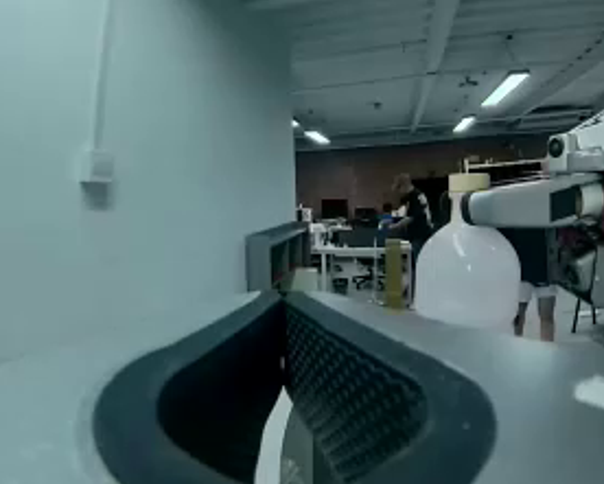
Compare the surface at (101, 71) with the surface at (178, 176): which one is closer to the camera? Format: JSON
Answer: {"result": "surface at (101, 71)"}
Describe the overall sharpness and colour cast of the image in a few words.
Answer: Slightly blurry, with a cool blue-green tint.
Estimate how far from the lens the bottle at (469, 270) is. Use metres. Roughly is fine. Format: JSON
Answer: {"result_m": 0.2}
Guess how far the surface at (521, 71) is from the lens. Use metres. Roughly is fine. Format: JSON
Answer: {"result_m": 2.5}
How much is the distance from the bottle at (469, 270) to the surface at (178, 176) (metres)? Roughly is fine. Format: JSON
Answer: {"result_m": 1.2}
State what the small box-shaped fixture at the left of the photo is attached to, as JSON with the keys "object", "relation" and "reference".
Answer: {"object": "small box-shaped fixture", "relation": "on", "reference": "wall"}
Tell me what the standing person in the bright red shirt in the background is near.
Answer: The standing person in the background is wearing a dark shirt, not a bright red one, and is near a white table.
